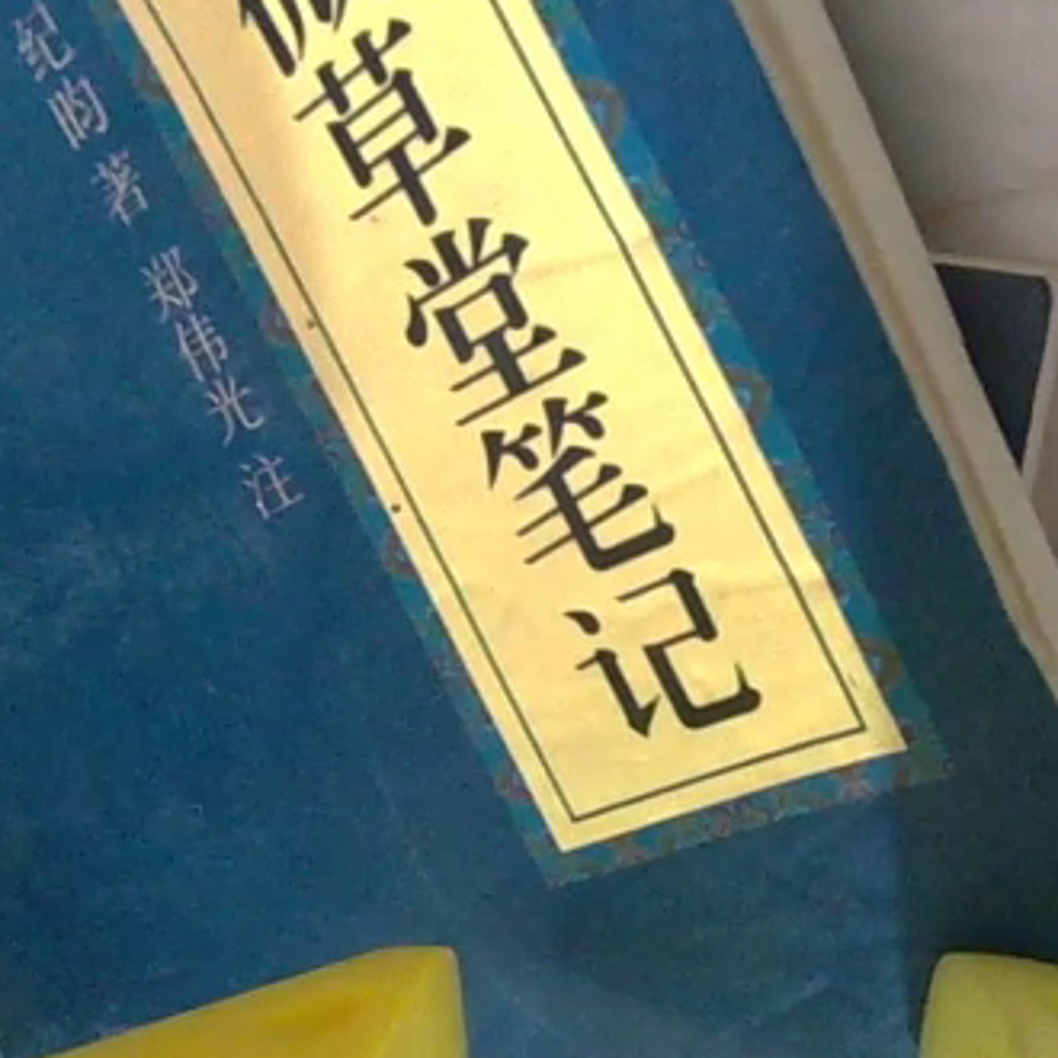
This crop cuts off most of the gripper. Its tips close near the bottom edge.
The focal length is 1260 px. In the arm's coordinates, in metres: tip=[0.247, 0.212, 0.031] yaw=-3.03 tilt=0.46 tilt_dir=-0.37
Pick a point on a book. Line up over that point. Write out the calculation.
Book: pixel (338, 456)
Spot straight below the gripper: (720, 997)
Gap right in the image ≈ -0.031 m
Gap up in the image ≈ 0.040 m
Image right, in the arm's axes = (cos(yaw), sin(yaw)) = (cos(-3.03), sin(-3.03)) = (-0.994, -0.111)
Image up, in the arm's axes = (-sin(yaw), cos(yaw)) = (0.111, -0.994)
Move = gap right · image right + gap up · image up = -0.031 · (-0.994, -0.111) + 0.040 · (0.111, -0.994) = (0.035, -0.036) m
Target = tip + move = (0.247, 0.212) + (0.035, -0.036) = (0.282, 0.176) m
Distance to move = √(0.035² + (-0.036)²) = 0.050 m
Lined up already (within 0.02 m)? 0.050 ≥ 0.02, so no
